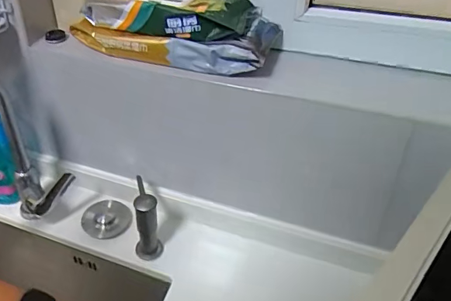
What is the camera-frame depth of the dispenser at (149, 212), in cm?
74.3
